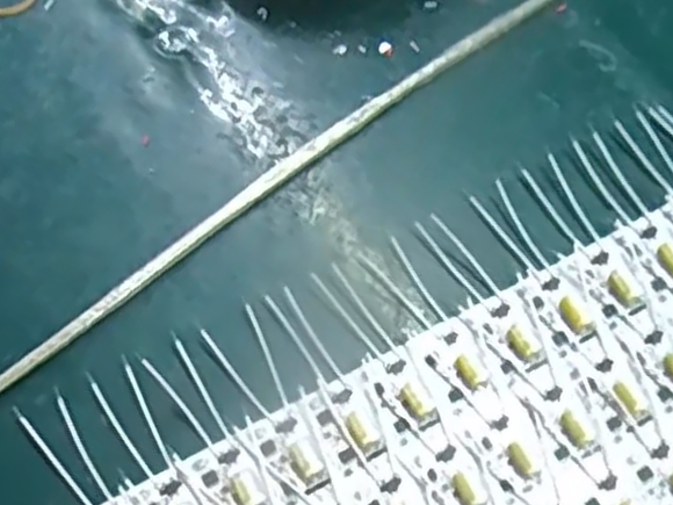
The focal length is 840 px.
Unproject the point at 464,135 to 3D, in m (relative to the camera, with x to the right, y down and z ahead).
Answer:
(0.051, -0.047, 0.335)

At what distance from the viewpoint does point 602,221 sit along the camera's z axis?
1.072 feet

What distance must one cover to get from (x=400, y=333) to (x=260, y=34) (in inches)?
5.47

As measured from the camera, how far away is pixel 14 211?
31.8cm

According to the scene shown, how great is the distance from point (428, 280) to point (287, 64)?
0.108m

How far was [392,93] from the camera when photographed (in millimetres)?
338

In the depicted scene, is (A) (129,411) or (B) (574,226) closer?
(A) (129,411)

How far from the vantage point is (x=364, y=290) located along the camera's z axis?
1.022ft

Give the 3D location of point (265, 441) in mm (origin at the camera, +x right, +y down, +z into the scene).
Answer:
(-25, 66, 292)

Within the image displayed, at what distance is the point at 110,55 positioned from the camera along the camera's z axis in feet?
1.117

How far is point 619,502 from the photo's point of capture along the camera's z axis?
29.1 cm

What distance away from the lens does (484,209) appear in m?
0.325

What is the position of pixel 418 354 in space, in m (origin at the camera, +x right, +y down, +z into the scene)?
(0.030, 0.037, 0.306)

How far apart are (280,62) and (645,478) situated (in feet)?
0.692

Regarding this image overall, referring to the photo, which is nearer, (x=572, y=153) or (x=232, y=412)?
(x=232, y=412)

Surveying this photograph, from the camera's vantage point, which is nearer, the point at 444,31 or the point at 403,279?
the point at 403,279

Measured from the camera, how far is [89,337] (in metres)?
0.300

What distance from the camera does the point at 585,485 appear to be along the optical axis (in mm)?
293

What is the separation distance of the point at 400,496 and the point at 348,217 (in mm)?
105

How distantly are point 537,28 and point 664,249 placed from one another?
0.347 ft

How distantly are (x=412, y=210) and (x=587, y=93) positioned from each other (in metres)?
0.090
